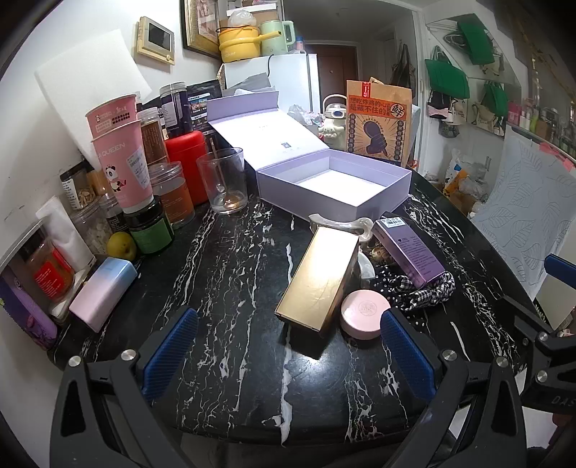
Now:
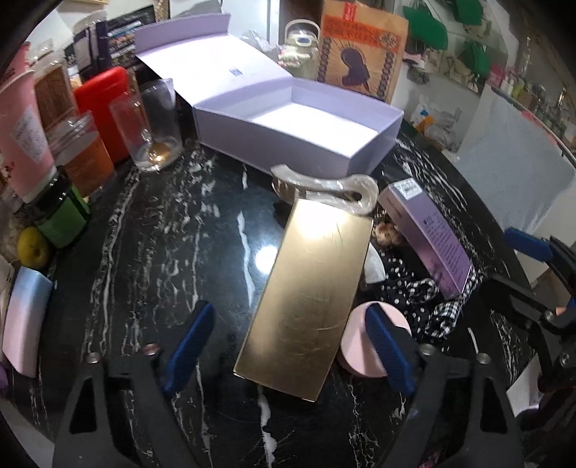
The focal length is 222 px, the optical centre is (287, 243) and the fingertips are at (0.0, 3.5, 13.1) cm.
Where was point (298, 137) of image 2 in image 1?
[327, 195]
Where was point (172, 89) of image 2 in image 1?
[242, 157]
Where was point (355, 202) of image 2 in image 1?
[359, 235]
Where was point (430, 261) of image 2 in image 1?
[403, 263]
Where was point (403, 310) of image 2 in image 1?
[387, 296]
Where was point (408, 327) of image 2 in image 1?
[388, 305]
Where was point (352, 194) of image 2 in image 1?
[358, 230]
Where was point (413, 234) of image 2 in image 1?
[392, 249]
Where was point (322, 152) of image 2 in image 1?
[340, 205]
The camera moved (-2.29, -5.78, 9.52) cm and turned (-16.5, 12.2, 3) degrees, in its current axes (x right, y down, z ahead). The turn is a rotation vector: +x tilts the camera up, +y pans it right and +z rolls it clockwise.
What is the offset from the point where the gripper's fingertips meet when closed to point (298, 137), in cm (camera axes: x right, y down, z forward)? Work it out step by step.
In image 1: (327, 195)
Lens distortion: small
Corrected for the turn = (327, 195) rotated by (16.5, -12.2, -3) degrees = (276, 122)
Parallax in x = 276 − 298 = -22 px
Pixels from centre = 276 − 287 = -11 px
Depth = (focal length × move right − pixels from centre × move ahead) ÷ parallax = (222 × (-2.29) − (-11) × 9.52) ÷ (-22) = (-508.38 − (-104.72)) ÷ (-22) = -403.66 ÷ (-22) = 18.3 cm
Right of the camera ≈ 1.1 cm
Down from the camera ≈ -9.5 cm
From the fingertips = (right, down, depth) − fingertips = (1.1, -9.5, 18.3) − (0.0, 3.5, 13.1) = (1.1, -13.0, 5.2) cm
Would the fingertips close on that exact spot? no
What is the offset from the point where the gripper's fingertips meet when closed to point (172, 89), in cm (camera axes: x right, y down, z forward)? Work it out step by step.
In image 1: (242, 157)
Lens distortion: too large to triangulate
Estimated depth ≈ 18.6 cm
Right of the camera ≈ -13.4 cm
Down from the camera ≈ -18.0 cm
From the fingertips = (right, down, depth) − fingertips = (-13.4, -18.0, 18.6) − (0.0, 3.5, 13.1) = (-13.4, -21.5, 5.5) cm
Would the fingertips close on that exact spot? no
